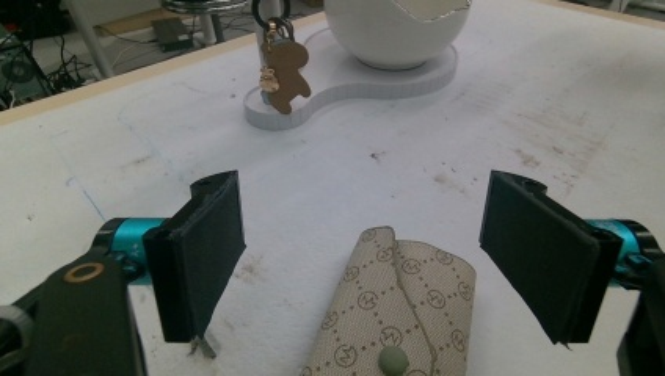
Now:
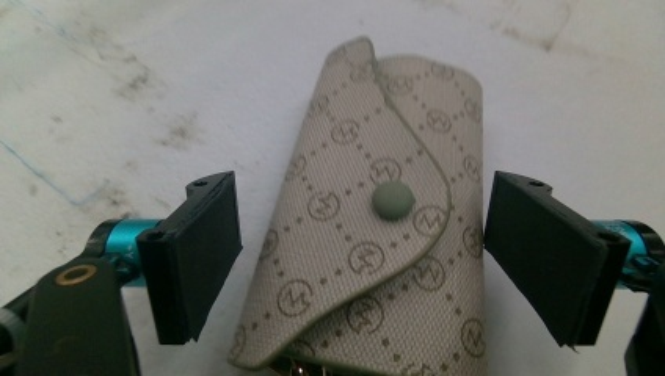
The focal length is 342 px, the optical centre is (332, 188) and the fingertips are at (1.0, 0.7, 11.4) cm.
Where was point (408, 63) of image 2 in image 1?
[419, 248]
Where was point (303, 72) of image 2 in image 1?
[344, 232]
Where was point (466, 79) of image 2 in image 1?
[462, 265]
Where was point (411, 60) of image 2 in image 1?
[422, 246]
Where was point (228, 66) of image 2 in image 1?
[290, 220]
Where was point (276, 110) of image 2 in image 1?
[321, 261]
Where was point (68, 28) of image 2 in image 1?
[185, 176]
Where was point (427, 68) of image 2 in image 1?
[433, 254]
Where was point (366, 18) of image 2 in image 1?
[397, 193]
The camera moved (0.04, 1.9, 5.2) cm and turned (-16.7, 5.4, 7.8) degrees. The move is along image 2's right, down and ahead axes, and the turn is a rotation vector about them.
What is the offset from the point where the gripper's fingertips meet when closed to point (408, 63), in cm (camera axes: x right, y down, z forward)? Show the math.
In image 1: (419, 248)
Lens distortion: small
Without the rotation = (419, 248) rotated by (16.7, -5.4, -7.8) degrees = (385, 138)
Shift in y = 138 - 63 = 75 px
Pixels from centre = 138 - 188 = -50 px
Depth = (focal length · move down - pixels from centre · move ahead) / shift = (342 · 1.9 - (-50) · 5.2) / 75 = (649.8 - (-260)) / 75 = 909.8 / 75 = 12.1 cm
Right of the camera = (x - centre x) · depth / focal length = (408 - 332) · 12.1 / 342 = 2.7 cm
Down from the camera = (y - centre y) · depth / focal length = (63 - 188) · 12.1 / 342 = -4.4 cm
Offset = (right, down, depth) - fingertips = (2.7, -4.4, 12.1) - (1.0, 0.7, 11.4) = (1.7, -5.1, 0.7) cm
If I closed now, would that point be between the fingertips? no
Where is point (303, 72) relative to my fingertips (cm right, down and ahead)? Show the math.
In image 1: (344, 232)
Lens distortion: small
Without the rotation = (344, 232) rotated by (16.7, -5.4, -7.8) degrees = (311, 132)
Shift in y = 132 - 72 = 60 px
Pixels from centre = 132 - 188 = -56 px
Depth = (focal length · move down - pixels from centre · move ahead) / shift = (342 · 1.9 - (-56) · 5.2) / 60 = (649.8 - (-291.2)) / 60 = 941 / 60 = 15.7 cm
Right of the camera = (x - centre x) · depth / focal length = (303 - 332) · 15.7 / 342 = -1.3 cm
Down from the camera = (y - centre y) · depth / focal length = (72 - 188) · 15.7 / 342 = -5.3 cm
Offset = (right, down, depth) - fingertips = (-1.3, -5.3, 15.7) - (1.0, 0.7, 11.4) = (-2.3, -6.0, 4.3) cm
If I closed now, would that point be between the fingertips? no
